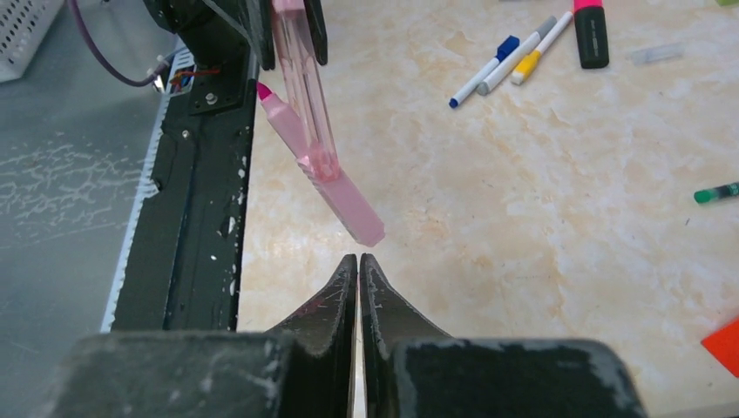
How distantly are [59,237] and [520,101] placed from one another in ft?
1.639

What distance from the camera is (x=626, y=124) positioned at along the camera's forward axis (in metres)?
0.326

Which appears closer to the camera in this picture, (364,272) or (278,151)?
(364,272)

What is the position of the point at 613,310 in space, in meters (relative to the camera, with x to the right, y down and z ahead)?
(0.170, 0.069, 0.259)

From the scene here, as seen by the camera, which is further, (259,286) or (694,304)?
(259,286)

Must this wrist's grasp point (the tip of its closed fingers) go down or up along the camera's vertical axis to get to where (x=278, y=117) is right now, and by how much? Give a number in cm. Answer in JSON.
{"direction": "up", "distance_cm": 5.5}

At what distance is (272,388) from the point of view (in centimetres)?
3.1

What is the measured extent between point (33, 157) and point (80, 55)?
0.663ft

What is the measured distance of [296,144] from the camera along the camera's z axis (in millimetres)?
143

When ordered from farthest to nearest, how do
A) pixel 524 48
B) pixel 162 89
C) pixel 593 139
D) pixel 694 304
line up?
1. pixel 162 89
2. pixel 524 48
3. pixel 593 139
4. pixel 694 304

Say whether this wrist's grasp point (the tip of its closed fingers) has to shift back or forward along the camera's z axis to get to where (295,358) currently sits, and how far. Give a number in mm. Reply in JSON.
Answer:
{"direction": "back", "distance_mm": 115}

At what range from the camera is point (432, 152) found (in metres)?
0.357

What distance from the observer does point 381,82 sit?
418 mm

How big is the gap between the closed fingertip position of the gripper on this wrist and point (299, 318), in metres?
0.065

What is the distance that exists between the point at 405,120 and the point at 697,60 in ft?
0.891

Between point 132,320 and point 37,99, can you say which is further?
point 37,99

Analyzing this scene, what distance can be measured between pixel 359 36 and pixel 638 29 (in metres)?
0.299

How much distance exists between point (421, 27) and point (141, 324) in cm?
43.0

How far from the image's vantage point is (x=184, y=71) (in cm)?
46.1

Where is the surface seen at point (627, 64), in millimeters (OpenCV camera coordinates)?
(247, -141, 357)

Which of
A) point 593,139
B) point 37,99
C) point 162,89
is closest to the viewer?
point 593,139

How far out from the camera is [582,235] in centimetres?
28.9

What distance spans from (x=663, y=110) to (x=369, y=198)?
0.269 meters

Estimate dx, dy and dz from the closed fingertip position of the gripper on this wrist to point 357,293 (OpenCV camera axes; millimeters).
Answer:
(0, 4, -38)

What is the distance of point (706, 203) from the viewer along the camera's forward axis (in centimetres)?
28.0

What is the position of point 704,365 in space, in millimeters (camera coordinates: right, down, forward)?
(210, 96, 234)

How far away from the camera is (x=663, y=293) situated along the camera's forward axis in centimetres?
25.7
